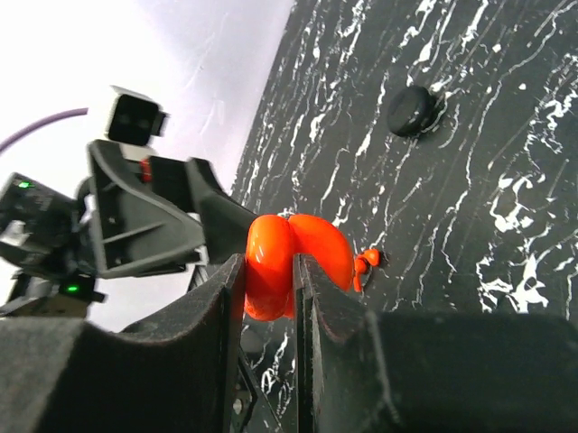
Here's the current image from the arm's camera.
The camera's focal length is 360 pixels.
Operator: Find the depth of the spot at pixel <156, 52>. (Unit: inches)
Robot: I'd estimate 25.5 in.
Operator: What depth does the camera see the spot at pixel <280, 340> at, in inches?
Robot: Roughly 18.2 in from the viewpoint.
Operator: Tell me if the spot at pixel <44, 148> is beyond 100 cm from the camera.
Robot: no
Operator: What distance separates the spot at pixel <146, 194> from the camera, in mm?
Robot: Roughly 235 mm.
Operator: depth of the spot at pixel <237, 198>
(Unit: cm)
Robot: Looks like 71.7 cm.
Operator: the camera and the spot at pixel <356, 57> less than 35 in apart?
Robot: yes
